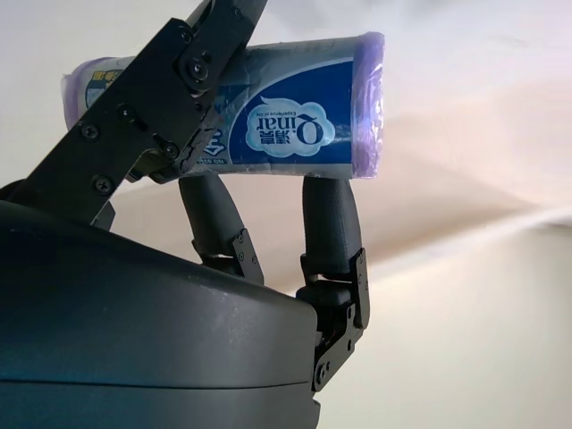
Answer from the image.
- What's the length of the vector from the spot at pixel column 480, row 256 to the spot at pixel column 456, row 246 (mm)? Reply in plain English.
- The distance of the spot at pixel column 480, row 256 from the spot at pixel column 456, row 246 is about 55 millimeters.
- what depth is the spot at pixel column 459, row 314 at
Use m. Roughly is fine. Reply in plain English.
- Relative to the camera, the spot at pixel column 459, row 314 sits at a depth of 0.71 meters.
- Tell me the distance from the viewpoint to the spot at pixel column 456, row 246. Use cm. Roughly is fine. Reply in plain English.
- The z-distance from the camera to the spot at pixel column 456, row 246 is 76 centimeters.
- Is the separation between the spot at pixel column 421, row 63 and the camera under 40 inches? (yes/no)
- Yes.
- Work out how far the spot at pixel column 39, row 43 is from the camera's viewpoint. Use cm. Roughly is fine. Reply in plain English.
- From the lens, the spot at pixel column 39, row 43 is about 25 centimeters away.
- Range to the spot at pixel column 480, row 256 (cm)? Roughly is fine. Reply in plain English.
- From the lens, the spot at pixel column 480, row 256 is about 76 centimeters away.
